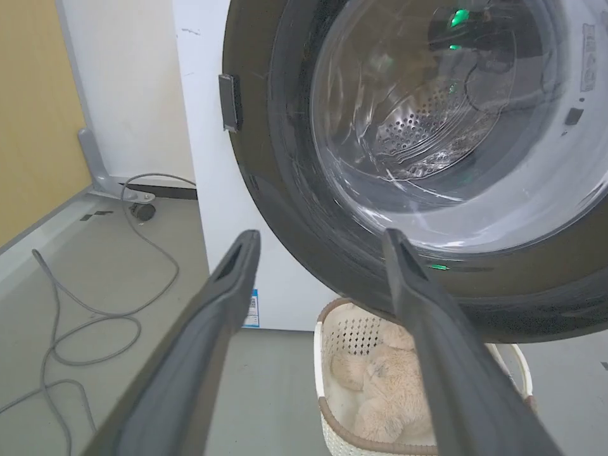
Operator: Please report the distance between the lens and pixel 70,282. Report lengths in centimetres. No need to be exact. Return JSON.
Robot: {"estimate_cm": 78}
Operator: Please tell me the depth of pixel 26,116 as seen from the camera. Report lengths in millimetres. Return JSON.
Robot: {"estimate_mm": 756}
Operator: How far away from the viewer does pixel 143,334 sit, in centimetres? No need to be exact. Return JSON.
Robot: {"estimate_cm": 66}
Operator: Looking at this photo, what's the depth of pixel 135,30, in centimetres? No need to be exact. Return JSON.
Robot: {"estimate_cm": 83}
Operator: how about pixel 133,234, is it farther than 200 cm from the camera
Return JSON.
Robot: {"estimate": false}
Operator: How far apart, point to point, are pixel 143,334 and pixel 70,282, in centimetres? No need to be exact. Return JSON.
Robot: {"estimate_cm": 27}
